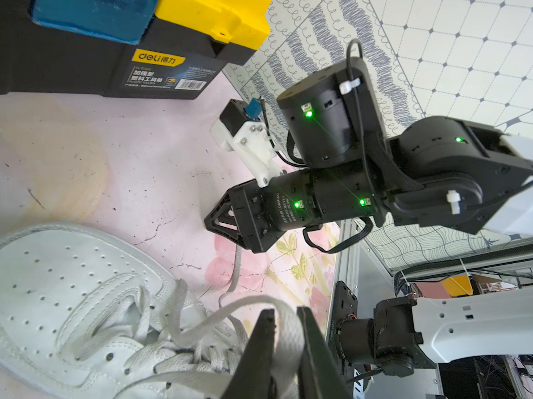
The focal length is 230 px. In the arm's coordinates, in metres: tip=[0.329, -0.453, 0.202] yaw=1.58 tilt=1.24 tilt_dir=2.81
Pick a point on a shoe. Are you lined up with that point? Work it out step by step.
Shoe: pixel (83, 317)
Going straight down, the gripper lands at: (181, 340)
Error right in the image ≈ -0.056 m
Error up in the image ≈ 0.009 m
Image right, in the arm's axes = (cos(yaw), sin(yaw)) = (cos(1.58), sin(1.58)) = (-0.009, 1.000)
Image up, in the arm's axes = (-sin(yaw), cos(yaw)) = (-1.000, -0.009)
Move = error right × image right + error up × image up = -0.056 × (-0.009, 1.000) + 0.009 × (-1.000, -0.009) = (-0.008, -0.056) m
New position = tip + move = (0.329, -0.453) + (-0.008, -0.056) = (0.321, -0.509) m
Distance to move = √((-0.008)² + (-0.056)²) = 0.057 m
Lined up (within 0.02 m)? 0.057 ≥ 0.02, so no
